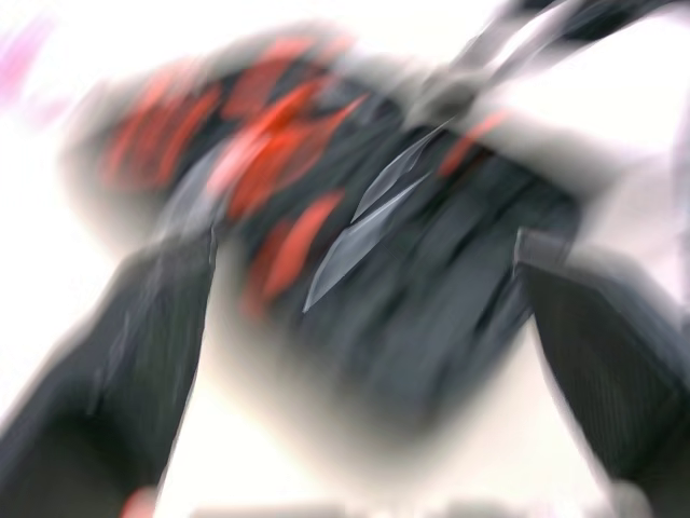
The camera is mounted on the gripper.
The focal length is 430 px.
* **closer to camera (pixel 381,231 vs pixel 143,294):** Pixel 143,294.
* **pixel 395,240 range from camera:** 23.0 cm.
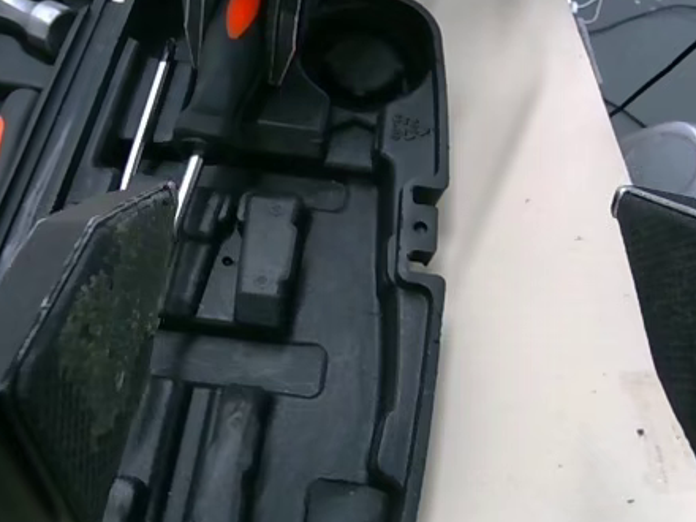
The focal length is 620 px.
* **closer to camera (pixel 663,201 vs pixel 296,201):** Pixel 663,201.
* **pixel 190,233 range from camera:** 23.6 cm.
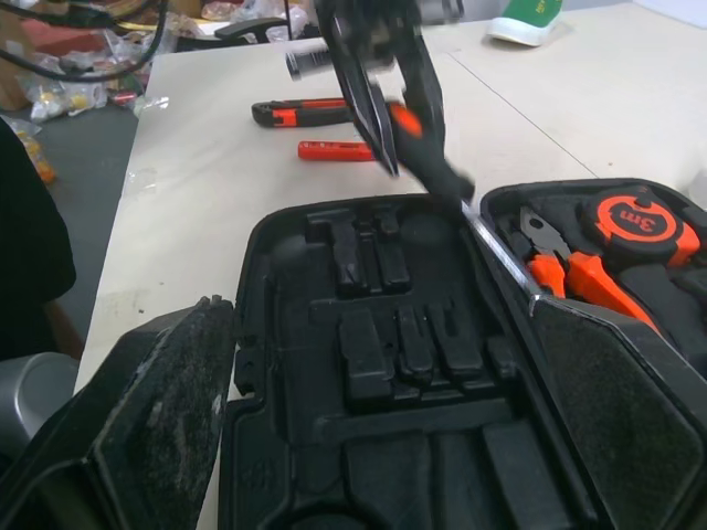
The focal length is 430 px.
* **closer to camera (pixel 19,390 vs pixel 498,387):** Pixel 498,387.
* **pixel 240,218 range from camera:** 33.7 cm.
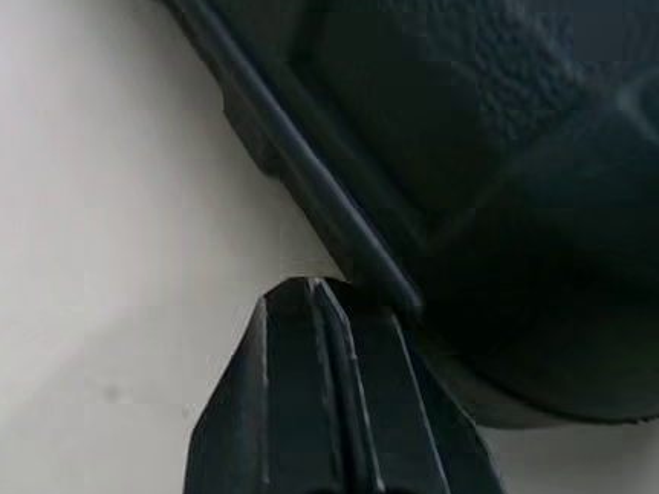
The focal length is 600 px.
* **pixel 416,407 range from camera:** 6.3 cm.
